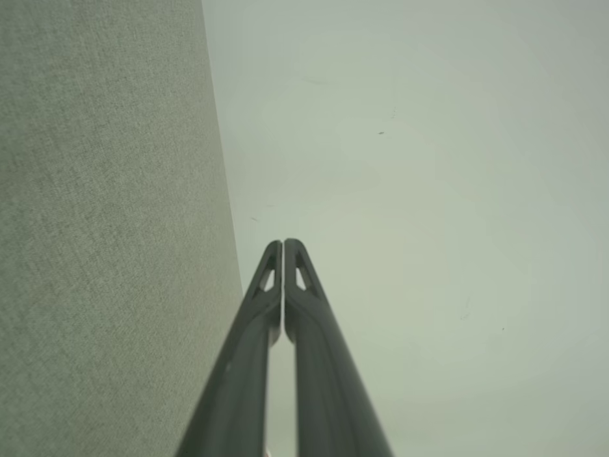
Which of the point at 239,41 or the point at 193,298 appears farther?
the point at 239,41

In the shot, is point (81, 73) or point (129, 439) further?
point (129, 439)

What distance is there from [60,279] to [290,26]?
491mm

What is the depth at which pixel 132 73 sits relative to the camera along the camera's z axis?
24.3 cm

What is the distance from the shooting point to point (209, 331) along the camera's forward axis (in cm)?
39.5

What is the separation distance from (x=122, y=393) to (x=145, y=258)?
0.103 meters

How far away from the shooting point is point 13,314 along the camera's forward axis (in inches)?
5.24

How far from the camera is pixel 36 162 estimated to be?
0.490 feet

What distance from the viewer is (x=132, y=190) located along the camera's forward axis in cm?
23.5

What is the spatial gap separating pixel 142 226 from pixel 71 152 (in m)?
0.087

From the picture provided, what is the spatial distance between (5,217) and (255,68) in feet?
1.502

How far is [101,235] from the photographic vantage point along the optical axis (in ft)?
0.641

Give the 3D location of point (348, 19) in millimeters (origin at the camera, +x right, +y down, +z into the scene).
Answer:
(65, -313, 482)

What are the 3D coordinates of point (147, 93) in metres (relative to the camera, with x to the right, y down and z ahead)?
(-0.137, -0.118, 0.267)

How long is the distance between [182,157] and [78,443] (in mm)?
269

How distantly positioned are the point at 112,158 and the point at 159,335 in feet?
0.514

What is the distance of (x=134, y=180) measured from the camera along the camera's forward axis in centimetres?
24.0

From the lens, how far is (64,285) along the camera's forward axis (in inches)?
6.44

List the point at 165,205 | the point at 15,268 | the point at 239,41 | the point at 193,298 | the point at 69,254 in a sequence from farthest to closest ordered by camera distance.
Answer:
the point at 239,41 > the point at 193,298 > the point at 165,205 > the point at 69,254 > the point at 15,268

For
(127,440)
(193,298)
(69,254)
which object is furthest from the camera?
(193,298)

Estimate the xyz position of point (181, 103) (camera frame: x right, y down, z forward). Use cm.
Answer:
(-13.7, -14.0, 34.6)

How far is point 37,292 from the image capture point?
0.480ft

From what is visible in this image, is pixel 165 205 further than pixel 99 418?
Yes
